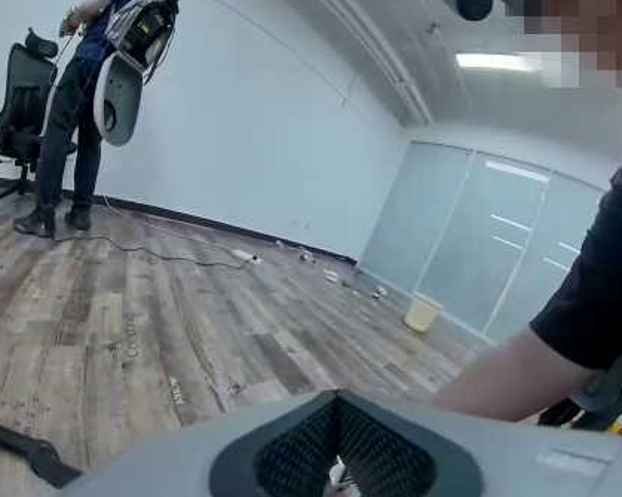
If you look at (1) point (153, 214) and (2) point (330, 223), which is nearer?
(1) point (153, 214)

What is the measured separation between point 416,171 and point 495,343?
2823 mm

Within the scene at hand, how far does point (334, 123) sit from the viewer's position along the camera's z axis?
2.89 meters

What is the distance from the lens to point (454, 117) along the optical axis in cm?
303.1

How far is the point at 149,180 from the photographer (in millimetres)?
1911

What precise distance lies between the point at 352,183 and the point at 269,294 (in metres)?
2.63

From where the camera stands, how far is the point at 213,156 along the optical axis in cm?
220.9

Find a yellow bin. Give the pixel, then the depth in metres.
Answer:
(420, 312), 1.621 metres

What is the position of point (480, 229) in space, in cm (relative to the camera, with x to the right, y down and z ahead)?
(224.2, -32.4, 254.1)

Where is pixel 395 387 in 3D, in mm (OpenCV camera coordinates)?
(338, 558, 751)

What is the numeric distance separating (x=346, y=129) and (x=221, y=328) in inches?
122.40

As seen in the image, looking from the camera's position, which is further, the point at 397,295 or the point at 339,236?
the point at 339,236

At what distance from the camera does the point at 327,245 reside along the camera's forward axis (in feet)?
11.43

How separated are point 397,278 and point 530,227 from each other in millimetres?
1997

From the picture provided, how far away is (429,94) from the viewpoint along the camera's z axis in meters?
3.18

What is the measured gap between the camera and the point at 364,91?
2.95 metres

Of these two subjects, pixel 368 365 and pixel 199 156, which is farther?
pixel 199 156

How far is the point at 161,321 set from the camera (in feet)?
2.19
